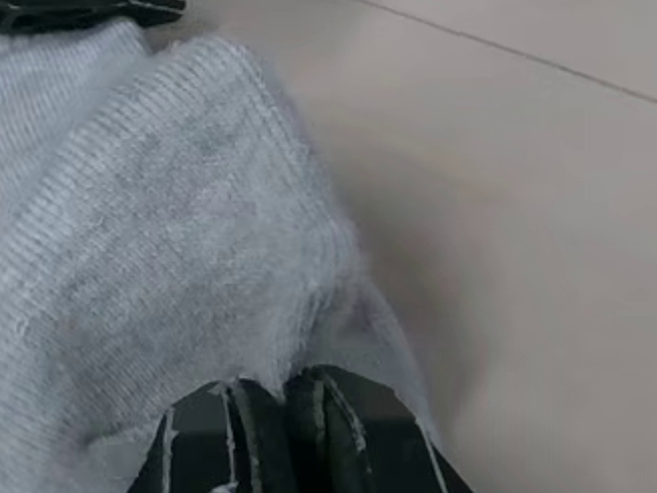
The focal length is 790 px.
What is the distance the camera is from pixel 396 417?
0.261ft

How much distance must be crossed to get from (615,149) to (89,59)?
10.4 cm

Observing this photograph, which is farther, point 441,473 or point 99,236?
point 99,236

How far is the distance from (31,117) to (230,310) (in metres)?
0.072

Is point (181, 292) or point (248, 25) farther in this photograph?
point (248, 25)

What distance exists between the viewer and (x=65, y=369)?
10.0 cm

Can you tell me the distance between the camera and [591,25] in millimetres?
172

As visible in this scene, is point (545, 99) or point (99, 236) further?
point (545, 99)

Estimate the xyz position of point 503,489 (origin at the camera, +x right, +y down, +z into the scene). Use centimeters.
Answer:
(2.4, 3.4, 11.4)

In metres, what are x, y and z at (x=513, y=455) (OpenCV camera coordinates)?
(0.026, 0.030, 0.117)

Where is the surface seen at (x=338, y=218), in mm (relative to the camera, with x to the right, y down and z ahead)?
(1, -4, 114)

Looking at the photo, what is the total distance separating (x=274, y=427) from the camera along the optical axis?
0.079m

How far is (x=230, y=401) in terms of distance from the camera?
8.3cm

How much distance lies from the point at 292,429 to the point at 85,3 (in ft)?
0.381

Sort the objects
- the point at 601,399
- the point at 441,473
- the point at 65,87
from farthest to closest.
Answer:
1. the point at 65,87
2. the point at 601,399
3. the point at 441,473

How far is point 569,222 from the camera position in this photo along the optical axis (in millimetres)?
142

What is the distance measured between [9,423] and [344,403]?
0.159 feet

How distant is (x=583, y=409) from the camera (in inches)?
4.77

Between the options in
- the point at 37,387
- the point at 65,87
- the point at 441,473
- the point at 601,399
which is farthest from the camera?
the point at 65,87

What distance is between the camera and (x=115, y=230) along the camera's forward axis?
0.107 m

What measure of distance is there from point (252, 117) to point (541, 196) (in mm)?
57

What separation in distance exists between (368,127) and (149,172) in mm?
54

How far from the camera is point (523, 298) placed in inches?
5.18
